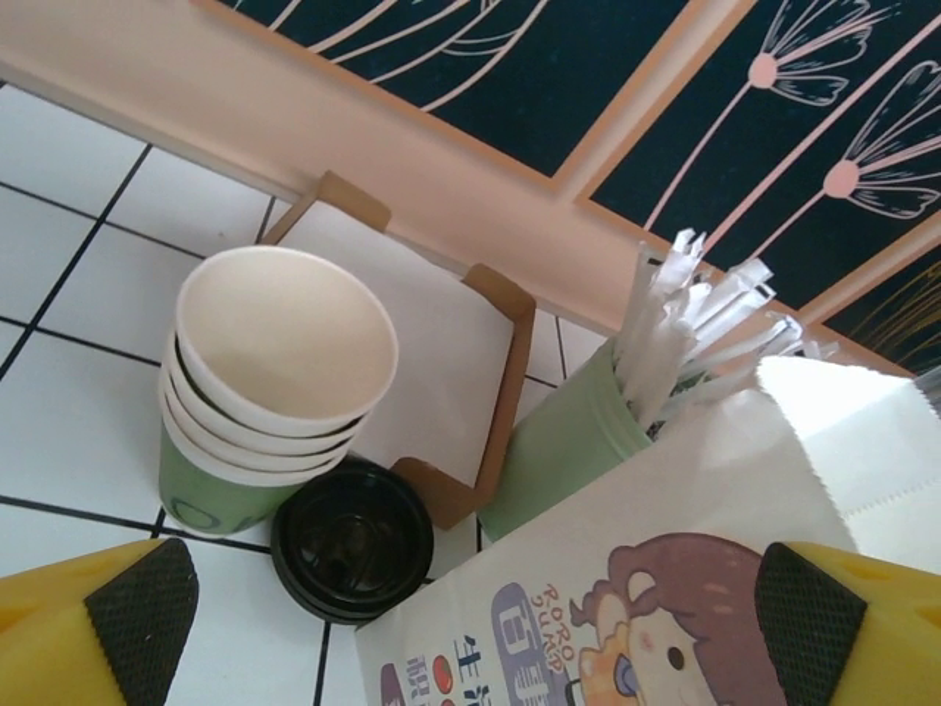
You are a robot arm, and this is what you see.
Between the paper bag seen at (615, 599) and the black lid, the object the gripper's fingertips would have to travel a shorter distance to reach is the paper bag.
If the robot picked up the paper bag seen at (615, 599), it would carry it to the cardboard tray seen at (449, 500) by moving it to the left in the frame.
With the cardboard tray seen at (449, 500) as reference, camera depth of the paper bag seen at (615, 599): closer.
